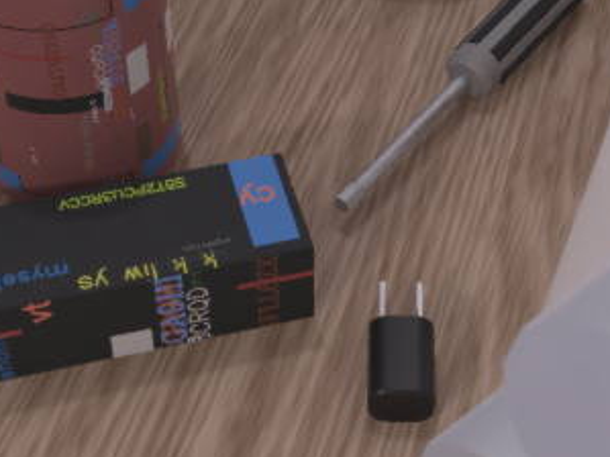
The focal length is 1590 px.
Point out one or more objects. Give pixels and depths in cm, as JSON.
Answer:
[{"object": "box", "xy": [11, 290], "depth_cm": 51.4}, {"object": "charger", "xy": [400, 364], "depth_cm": 52.0}, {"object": "screwdriver", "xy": [488, 56], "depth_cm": 61.3}]

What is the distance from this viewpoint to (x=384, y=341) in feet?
1.725

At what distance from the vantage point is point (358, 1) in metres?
0.665

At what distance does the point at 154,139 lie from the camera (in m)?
0.572

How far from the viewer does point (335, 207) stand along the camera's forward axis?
0.590m

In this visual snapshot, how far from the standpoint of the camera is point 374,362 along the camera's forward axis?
0.523 metres

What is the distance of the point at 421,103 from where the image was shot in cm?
62.5
